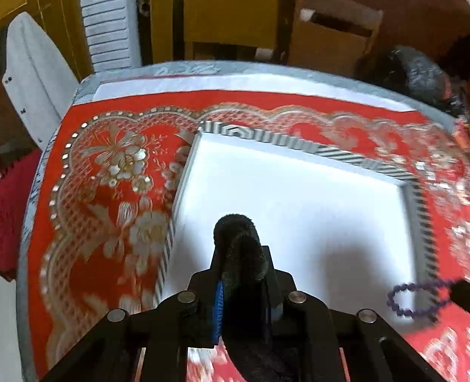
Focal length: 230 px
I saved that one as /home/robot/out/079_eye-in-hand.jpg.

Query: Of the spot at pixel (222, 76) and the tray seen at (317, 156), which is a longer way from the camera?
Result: the spot at pixel (222, 76)
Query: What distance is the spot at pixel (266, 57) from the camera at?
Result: 0.796 meters
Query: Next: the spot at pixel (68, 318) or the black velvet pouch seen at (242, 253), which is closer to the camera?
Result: the black velvet pouch seen at (242, 253)
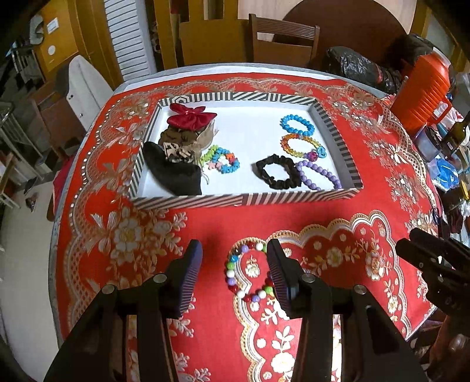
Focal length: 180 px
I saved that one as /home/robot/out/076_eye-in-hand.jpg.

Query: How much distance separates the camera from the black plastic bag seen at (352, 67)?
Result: 0.546 meters
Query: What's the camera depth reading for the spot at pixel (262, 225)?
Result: 0.225 meters
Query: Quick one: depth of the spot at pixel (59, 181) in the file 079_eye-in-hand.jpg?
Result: 0.232 meters
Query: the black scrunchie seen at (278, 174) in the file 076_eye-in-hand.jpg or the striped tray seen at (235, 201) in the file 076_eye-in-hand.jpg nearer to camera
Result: the striped tray
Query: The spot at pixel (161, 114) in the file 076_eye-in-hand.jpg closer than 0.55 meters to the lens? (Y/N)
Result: Y
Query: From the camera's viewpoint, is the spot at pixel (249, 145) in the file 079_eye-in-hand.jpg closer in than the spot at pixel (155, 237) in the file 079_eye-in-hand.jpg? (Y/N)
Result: N
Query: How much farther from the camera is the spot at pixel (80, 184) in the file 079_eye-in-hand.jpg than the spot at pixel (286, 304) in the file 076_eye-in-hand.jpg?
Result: 0.168 meters
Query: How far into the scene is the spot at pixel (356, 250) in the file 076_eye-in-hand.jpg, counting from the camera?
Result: 0.208 meters
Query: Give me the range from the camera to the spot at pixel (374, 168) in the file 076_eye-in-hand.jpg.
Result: 0.282 meters
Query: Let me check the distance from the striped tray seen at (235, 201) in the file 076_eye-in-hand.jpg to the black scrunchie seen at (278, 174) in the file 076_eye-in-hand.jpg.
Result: 0.085 meters
